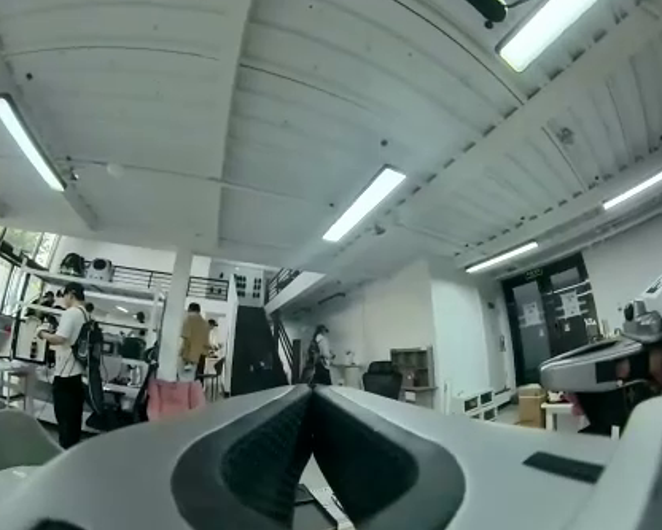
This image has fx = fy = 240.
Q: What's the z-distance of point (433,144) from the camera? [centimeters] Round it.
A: 192cm
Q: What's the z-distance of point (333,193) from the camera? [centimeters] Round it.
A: 256cm
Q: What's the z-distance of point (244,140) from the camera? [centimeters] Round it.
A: 183cm
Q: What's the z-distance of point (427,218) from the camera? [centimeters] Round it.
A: 306cm
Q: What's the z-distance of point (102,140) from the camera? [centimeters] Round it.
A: 152cm
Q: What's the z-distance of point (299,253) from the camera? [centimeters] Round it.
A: 393cm
